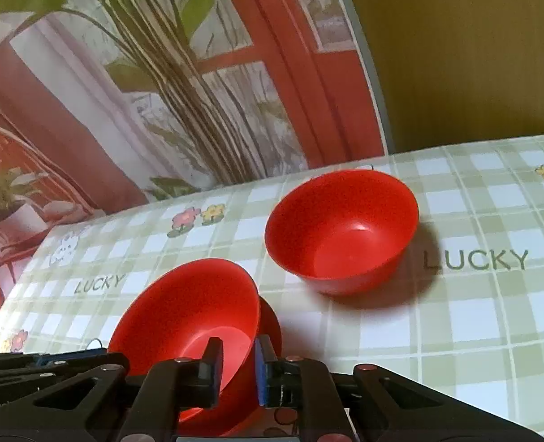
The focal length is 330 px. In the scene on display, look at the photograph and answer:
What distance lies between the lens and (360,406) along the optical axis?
74mm

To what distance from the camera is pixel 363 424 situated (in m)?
0.070

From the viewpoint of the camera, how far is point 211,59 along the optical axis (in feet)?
1.170

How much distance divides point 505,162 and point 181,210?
1.328 feet

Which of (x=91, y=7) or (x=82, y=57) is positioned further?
(x=82, y=57)

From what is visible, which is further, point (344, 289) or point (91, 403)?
point (344, 289)

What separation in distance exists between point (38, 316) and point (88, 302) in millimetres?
113

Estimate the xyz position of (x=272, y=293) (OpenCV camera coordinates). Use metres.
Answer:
(0.001, 0.061, 0.277)

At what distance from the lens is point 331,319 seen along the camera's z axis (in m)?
0.238

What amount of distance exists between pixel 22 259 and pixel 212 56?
713 millimetres

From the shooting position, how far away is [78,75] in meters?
0.367

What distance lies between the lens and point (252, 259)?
31.7 centimetres

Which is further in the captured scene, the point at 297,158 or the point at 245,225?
the point at 297,158

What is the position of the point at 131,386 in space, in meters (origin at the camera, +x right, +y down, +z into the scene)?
(-0.037, 0.044, 0.076)

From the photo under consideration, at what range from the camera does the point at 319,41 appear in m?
0.325

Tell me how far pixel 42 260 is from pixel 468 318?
0.635 meters

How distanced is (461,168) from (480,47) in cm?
15.4

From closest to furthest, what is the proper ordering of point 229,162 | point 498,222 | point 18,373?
point 18,373, point 498,222, point 229,162

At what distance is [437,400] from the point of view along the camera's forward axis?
6.5 centimetres

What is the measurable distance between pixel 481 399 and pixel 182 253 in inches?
12.59

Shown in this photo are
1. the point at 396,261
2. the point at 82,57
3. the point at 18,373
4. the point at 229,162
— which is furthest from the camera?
the point at 229,162

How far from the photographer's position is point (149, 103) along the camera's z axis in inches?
16.09

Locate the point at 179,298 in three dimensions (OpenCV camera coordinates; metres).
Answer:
(-0.060, 0.050, 0.209)
